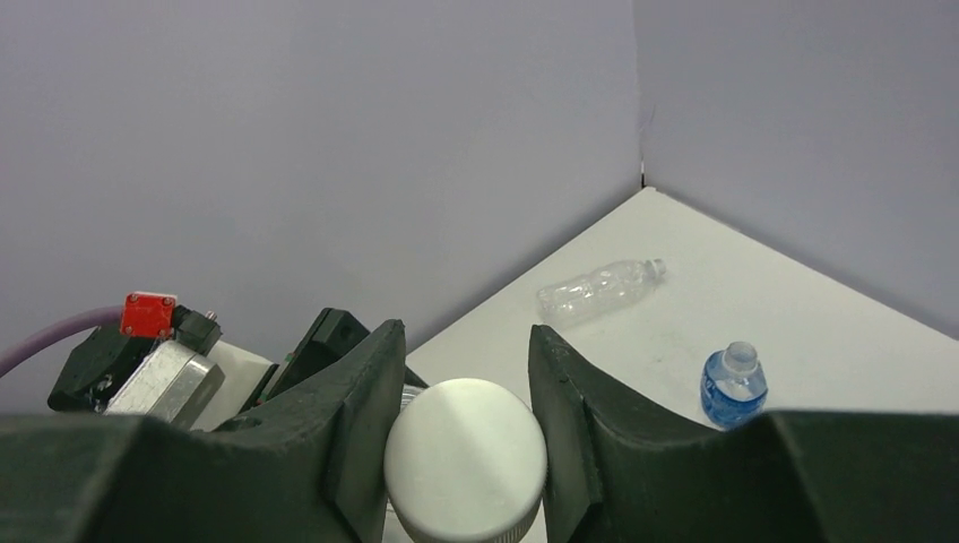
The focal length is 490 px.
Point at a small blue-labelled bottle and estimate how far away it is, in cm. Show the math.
Location: (734, 389)
Opposite edges: (701, 396), (763, 374)
Apparent span = √((763 − 701)² + (396 − 374)²) = 66 px
Physical span ≈ 6.7 cm
Depth = focal length × physical span ÷ apparent span = 490 × 6.7 ÷ 66 = 49.7 cm
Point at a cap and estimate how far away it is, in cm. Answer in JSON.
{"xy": [464, 463], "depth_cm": 11.5}
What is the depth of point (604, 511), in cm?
7.0
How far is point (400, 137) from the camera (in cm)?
64.2
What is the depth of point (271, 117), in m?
0.543
